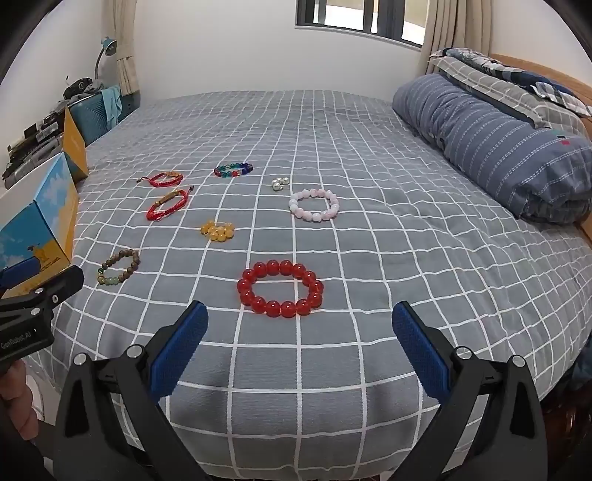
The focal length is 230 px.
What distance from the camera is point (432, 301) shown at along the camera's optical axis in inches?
8.02

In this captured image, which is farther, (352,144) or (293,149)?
(352,144)

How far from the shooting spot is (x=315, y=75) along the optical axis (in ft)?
3.126

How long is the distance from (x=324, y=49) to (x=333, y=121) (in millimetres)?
543

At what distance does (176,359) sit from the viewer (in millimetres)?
70

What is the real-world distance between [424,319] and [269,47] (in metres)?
1.283

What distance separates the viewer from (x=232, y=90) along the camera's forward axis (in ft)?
3.280

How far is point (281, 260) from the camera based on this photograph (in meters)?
0.236

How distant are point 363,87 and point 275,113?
0.565 m

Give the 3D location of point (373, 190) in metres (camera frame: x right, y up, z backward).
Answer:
(0.118, 0.082, -0.356)

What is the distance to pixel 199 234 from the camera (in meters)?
0.253

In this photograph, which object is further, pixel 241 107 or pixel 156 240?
pixel 241 107

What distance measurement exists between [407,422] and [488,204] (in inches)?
17.21

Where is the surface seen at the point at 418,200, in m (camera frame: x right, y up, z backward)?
(0.195, 0.067, -0.343)

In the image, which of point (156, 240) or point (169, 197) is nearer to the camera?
point (156, 240)

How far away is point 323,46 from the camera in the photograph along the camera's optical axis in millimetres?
839

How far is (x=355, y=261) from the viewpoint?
0.241 meters
